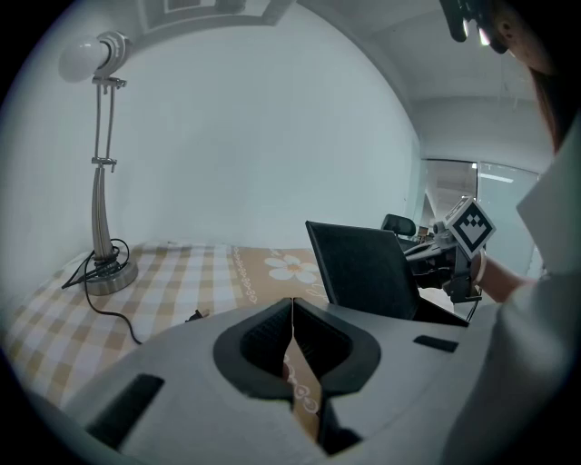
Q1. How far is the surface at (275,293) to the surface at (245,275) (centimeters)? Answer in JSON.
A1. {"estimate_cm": 9.9}

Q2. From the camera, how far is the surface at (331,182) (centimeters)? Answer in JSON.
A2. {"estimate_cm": 64.7}

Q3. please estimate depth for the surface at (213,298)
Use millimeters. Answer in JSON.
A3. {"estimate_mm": 232}

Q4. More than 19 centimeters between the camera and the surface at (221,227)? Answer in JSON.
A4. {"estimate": true}

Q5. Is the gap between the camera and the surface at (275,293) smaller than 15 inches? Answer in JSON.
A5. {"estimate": true}

